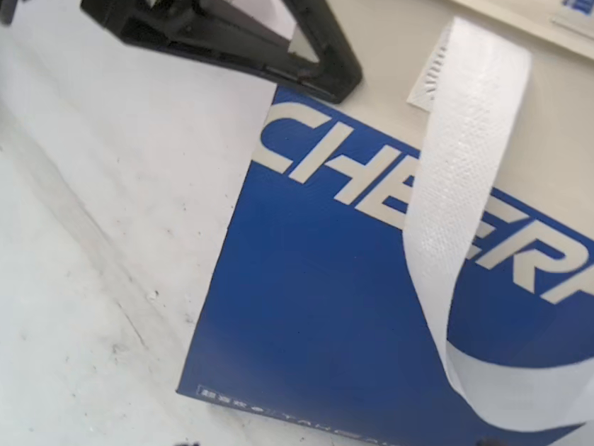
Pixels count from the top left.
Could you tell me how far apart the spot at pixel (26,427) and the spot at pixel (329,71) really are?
Approximately 10.3 inches
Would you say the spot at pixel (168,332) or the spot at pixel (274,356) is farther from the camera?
The spot at pixel (168,332)
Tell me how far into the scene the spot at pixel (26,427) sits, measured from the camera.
Approximately 11.4 inches
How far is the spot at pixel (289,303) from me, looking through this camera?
Approximately 8.9 inches
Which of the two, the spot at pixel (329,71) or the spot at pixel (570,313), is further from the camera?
The spot at pixel (570,313)
